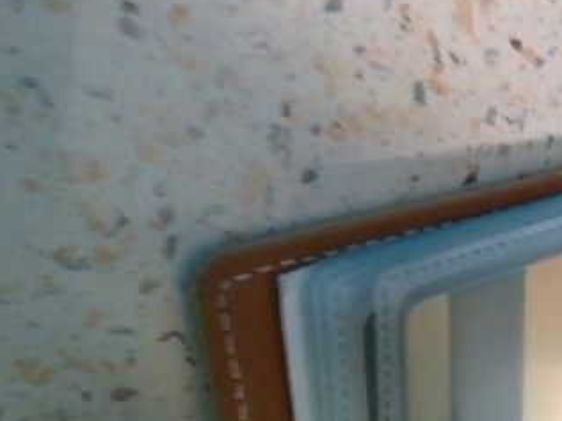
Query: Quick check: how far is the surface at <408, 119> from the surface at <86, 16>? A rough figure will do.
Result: I get 0.04 m.
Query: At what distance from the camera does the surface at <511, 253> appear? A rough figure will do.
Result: Roughly 0.09 m from the viewpoint.
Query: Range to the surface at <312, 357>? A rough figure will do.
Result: It's 0.08 m away.
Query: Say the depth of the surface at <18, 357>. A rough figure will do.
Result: Roughly 0.08 m.
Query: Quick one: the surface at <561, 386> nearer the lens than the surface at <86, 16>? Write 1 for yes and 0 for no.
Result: 0
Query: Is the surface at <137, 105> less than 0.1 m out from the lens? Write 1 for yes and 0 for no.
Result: 1
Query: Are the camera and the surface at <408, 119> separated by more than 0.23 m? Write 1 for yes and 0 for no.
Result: 0
